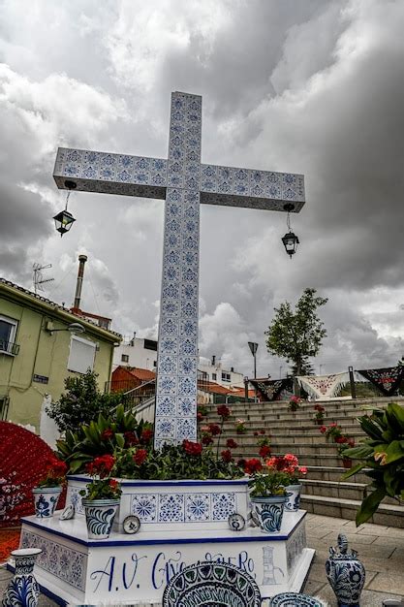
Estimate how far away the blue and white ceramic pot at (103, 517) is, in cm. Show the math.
Endpoints: (101, 499), (100, 539)
True size ≈ 28.0 cm
Apparent size = √((101 - 100)² + (539 - 499)²) = 40 px
Focal length ≈ 380 px
Distance = focal length · true size / apparent size = 380 · 28.0 / 40 = 266.0 cm
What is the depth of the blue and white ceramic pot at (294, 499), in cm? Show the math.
Endpoints: (294, 484), (293, 511)
True size ≈ 28.7 cm
Apparent size = √((294 - 293)² + (511 - 484)²) = 27 px
Distance = focal length · true size / apparent size = 380 · 28.7 / 27 = 403.9 cm
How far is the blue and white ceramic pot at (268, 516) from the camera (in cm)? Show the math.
Endpoints: (268, 496), (268, 532)
True size ≈ 27.7 cm
Apparent size = 532 - 496 = 36 px
Distance = focal length · true size / apparent size = 380 · 27.7 / 36 = 292.4 cm
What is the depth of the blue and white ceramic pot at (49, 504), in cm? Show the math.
Endpoints: (47, 487), (47, 518)
True size ≈ 28.3 cm
Apparent size = 518 - 487 = 31 px
Distance = focal length · true size / apparent size = 380 · 28.3 / 31 = 346.9 cm
